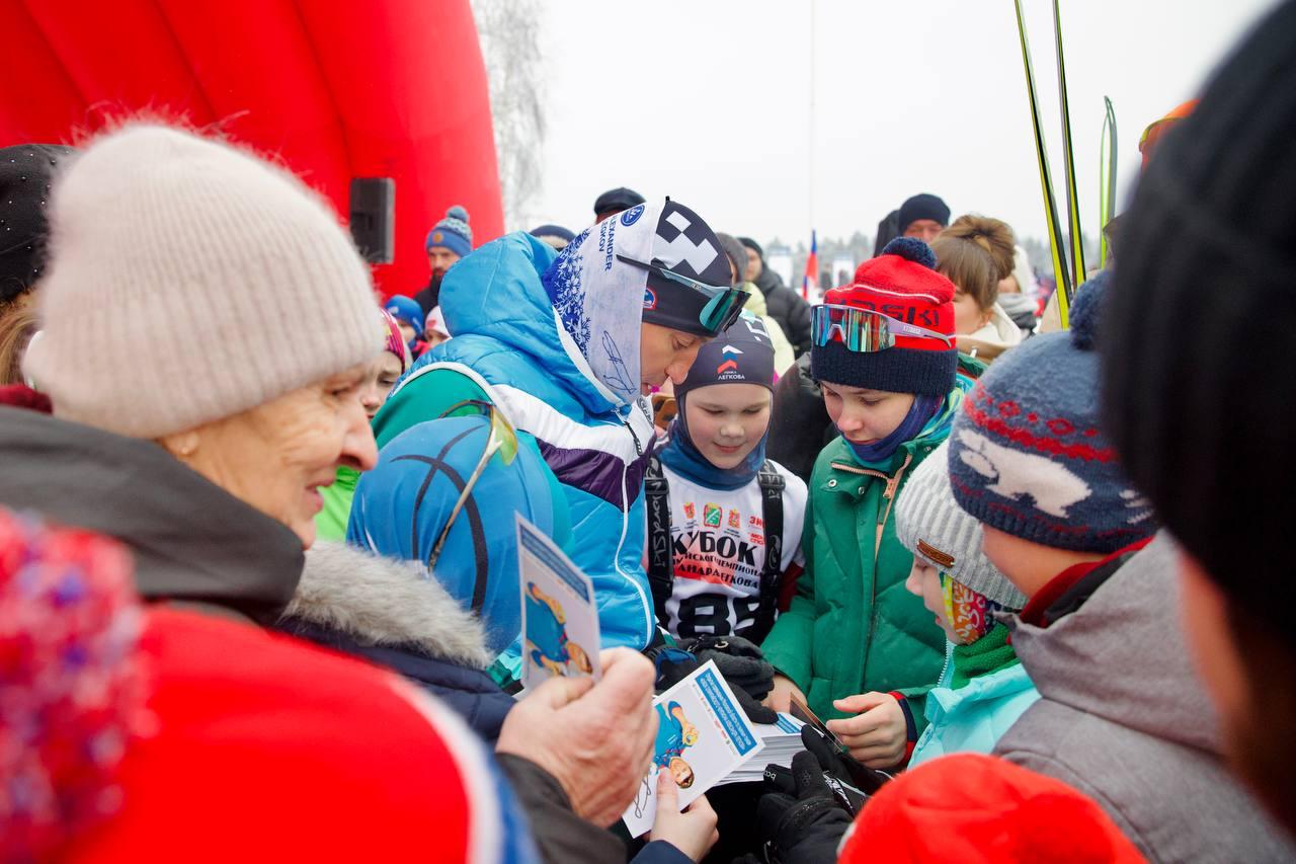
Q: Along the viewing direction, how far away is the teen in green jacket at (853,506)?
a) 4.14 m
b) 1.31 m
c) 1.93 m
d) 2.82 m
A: c
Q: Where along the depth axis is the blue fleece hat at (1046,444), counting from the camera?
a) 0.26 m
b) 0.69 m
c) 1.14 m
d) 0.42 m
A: c
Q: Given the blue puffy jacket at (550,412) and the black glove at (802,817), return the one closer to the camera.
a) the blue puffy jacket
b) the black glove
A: b
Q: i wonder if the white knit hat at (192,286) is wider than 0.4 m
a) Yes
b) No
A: b
